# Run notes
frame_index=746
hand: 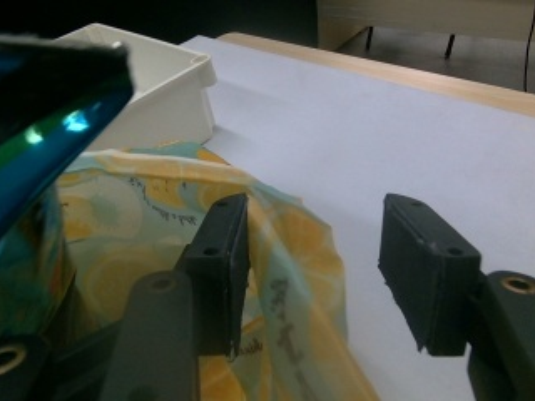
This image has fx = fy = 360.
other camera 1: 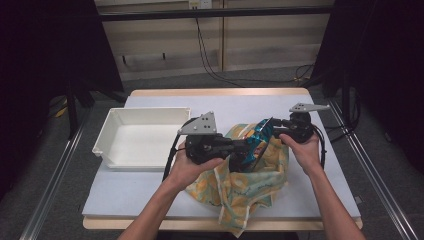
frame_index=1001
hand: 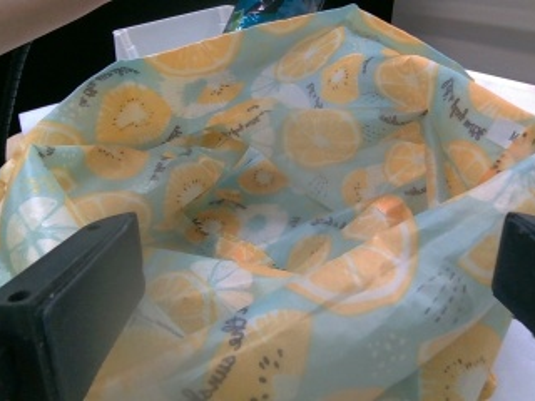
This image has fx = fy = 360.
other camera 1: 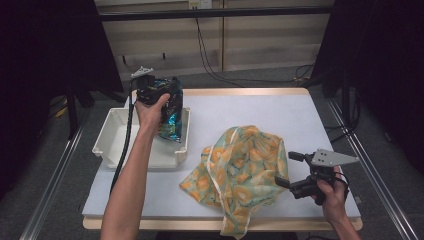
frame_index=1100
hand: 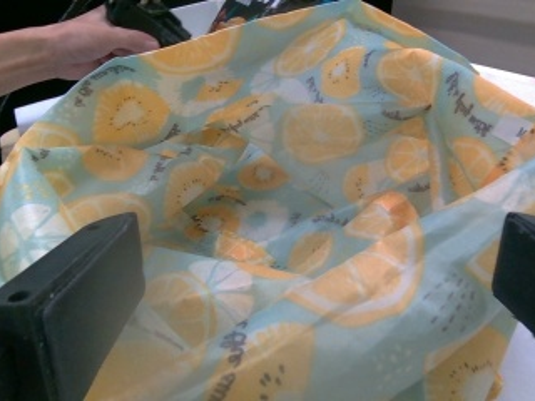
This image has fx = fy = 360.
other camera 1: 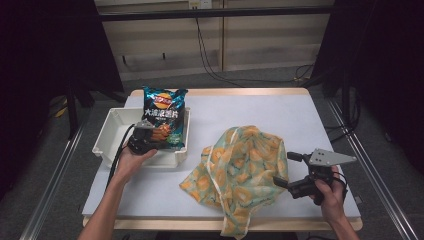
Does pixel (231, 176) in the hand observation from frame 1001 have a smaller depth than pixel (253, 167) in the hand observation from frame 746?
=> yes
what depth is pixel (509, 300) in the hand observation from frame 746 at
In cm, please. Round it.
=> approximately 6 cm
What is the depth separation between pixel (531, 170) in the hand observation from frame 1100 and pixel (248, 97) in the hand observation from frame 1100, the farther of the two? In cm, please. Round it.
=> approximately 13 cm
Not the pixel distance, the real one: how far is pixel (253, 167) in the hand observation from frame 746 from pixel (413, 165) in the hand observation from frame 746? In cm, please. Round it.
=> approximately 14 cm
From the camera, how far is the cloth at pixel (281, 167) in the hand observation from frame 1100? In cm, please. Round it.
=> approximately 26 cm
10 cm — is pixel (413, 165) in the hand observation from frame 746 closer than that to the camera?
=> no
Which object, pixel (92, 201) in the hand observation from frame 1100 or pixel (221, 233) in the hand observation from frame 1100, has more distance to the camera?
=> pixel (221, 233) in the hand observation from frame 1100
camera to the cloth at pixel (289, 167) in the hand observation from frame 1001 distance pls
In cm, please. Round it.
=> approximately 26 cm
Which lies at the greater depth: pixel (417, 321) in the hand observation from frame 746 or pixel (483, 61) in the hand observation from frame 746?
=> pixel (483, 61) in the hand observation from frame 746
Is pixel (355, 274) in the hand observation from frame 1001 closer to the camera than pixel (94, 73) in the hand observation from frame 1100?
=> yes
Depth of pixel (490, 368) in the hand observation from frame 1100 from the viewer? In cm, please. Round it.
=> approximately 15 cm
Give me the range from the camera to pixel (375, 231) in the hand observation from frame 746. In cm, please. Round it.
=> approximately 25 cm
